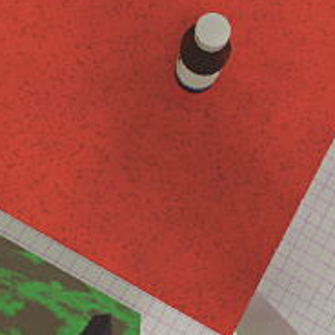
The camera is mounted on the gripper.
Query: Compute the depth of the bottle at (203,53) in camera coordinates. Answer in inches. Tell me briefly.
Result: Seen from the camera, the bottle at (203,53) lies at a depth of 12.7 inches.
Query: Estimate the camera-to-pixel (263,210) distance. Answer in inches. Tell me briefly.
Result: Seen from the camera, pixel (263,210) lies at a depth of 17.4 inches.
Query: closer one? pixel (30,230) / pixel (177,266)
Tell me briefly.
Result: In the depth comparison of pixel (30,230) and pixel (177,266), the closer one is pixel (177,266).
